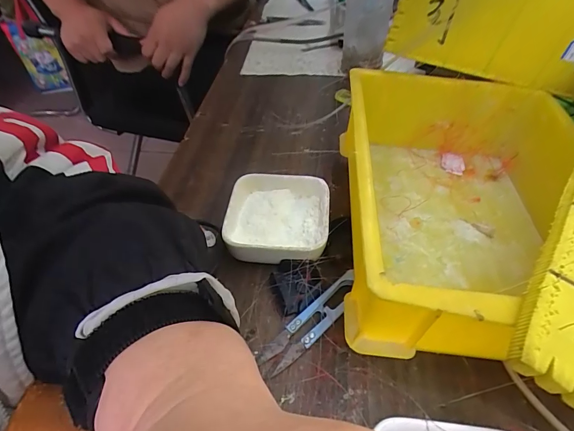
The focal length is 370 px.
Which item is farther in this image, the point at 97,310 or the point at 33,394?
the point at 33,394

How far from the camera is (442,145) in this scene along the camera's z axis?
0.37 m

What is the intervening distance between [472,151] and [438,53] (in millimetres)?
101

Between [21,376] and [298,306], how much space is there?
0.17 m

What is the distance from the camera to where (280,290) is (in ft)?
0.88

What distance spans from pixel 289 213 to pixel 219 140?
14.9 centimetres

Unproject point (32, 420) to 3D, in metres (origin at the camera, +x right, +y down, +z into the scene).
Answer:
(-0.149, 0.120, 0.213)

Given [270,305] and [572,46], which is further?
[572,46]

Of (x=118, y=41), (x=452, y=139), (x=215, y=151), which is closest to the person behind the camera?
(x=452, y=139)

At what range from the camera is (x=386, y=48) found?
1.157 feet

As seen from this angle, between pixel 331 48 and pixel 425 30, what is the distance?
0.973 ft

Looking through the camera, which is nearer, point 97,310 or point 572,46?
point 97,310

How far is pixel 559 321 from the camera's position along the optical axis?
153 mm

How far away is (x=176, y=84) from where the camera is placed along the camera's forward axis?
0.72 m

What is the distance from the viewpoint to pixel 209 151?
1.335ft

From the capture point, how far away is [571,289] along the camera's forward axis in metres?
0.16

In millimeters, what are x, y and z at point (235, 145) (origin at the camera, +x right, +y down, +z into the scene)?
(-59, -78, 412)

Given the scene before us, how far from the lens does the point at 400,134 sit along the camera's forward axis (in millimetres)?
363

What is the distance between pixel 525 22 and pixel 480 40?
3.5 centimetres

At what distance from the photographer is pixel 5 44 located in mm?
1483

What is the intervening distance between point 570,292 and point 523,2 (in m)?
0.26

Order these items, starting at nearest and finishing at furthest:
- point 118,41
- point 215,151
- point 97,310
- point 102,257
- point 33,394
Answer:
point 97,310 → point 102,257 → point 33,394 → point 215,151 → point 118,41

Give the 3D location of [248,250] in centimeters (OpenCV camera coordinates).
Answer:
(-2.9, 2.6, 27.7)
